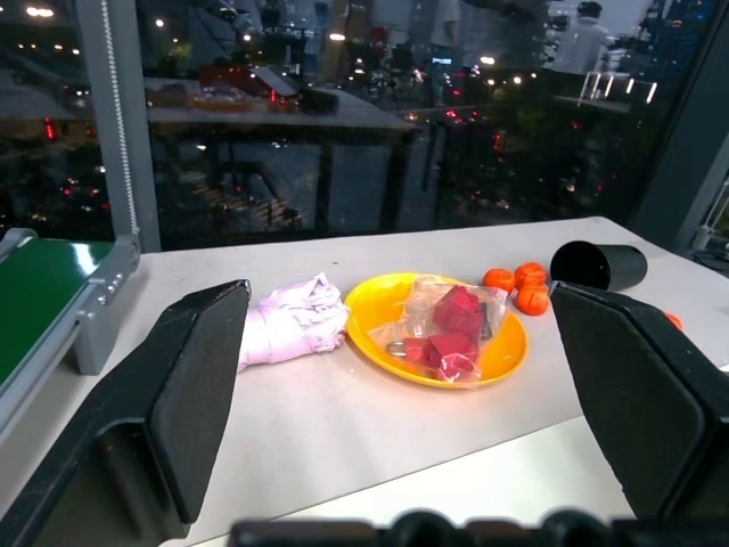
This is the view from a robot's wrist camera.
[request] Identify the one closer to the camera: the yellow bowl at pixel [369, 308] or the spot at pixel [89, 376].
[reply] Should be the spot at pixel [89, 376].
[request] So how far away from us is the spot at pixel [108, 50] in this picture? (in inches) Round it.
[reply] It's about 24 inches away.
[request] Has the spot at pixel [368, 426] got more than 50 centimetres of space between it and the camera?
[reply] nope
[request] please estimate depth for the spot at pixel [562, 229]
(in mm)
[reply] I'd say 839 millimetres.
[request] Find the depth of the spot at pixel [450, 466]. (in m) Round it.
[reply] Approximately 0.35 metres.
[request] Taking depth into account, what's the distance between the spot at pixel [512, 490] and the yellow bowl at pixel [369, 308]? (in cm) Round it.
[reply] Approximately 24 centimetres.
